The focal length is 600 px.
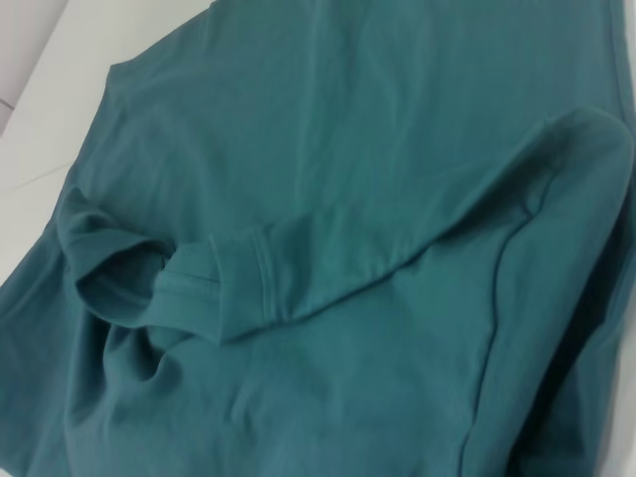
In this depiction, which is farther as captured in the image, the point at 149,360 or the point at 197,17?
the point at 197,17

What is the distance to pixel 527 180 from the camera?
0.261 m

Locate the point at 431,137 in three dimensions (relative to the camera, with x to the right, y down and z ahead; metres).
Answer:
(0.056, -0.054, 0.316)

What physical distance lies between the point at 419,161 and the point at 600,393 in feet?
0.482

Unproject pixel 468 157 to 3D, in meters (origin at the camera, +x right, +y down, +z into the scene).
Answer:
(0.070, -0.040, 0.292)

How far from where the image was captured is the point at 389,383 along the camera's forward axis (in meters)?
0.252

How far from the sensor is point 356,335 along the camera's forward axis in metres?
0.276

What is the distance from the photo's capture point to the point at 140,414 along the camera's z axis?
35.3cm

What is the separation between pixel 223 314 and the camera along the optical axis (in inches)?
13.47

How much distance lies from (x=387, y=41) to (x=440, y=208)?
0.492 feet

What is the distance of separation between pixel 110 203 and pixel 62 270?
0.229 ft

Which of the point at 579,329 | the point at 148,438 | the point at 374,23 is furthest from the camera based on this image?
the point at 374,23

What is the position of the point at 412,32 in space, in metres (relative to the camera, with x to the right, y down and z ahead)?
(0.054, -0.128, 0.371)

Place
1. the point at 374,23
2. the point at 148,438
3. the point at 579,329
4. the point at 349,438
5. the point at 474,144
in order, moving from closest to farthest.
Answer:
the point at 579,329
the point at 349,438
the point at 474,144
the point at 148,438
the point at 374,23

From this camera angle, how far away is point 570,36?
0.954 feet

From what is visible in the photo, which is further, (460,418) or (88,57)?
(88,57)

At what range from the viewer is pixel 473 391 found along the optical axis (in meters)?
0.229

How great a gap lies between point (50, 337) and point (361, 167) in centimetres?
29.4

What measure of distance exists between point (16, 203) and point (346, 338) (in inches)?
22.11

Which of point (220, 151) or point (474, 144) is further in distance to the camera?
point (220, 151)

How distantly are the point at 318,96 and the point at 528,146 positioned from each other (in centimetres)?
17.7

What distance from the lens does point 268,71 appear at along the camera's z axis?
0.462m

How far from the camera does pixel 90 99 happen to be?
0.702m
